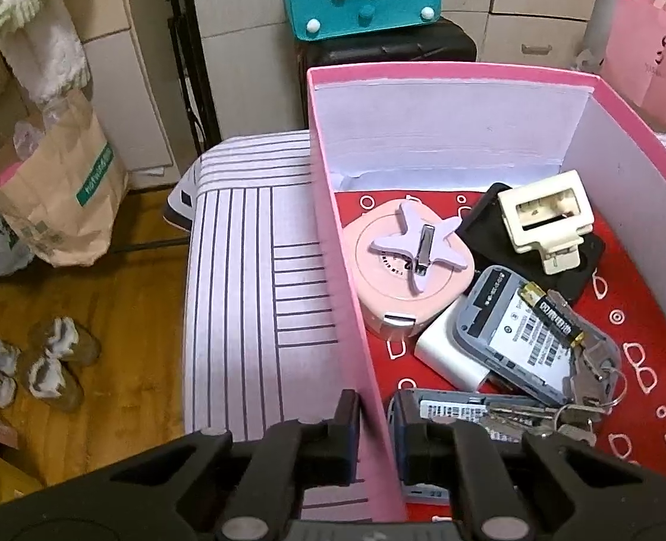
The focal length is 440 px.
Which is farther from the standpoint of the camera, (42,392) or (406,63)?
(42,392)

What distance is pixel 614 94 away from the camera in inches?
9.56

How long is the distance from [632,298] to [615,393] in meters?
0.071

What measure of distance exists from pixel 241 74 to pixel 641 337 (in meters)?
0.993

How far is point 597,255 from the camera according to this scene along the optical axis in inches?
9.63

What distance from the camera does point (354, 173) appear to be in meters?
0.308

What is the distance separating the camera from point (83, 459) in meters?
0.843

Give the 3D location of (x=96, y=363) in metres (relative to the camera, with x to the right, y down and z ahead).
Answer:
(-0.603, 0.224, 0.991)

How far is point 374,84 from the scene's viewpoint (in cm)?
25.4

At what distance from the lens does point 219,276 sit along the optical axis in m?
0.291

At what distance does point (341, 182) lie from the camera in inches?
12.15

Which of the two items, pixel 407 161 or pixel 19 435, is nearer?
pixel 407 161

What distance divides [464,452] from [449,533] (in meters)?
0.031

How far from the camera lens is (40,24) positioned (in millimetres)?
721

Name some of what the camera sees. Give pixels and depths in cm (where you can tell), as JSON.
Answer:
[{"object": "cream clip-like gadget", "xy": [545, 214], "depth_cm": 24.5}, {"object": "black-and-gold battery", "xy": [556, 313], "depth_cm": 21.5}, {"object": "white block", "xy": [446, 354], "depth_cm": 22.2}, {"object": "black pouch", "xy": [492, 214]}, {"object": "grey-rimmed gadget", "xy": [530, 334], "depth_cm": 21.8}]

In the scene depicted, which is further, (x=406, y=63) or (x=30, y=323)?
(x=30, y=323)

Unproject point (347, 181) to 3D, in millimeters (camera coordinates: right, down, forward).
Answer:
(10, -63, 310)

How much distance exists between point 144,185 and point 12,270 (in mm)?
499
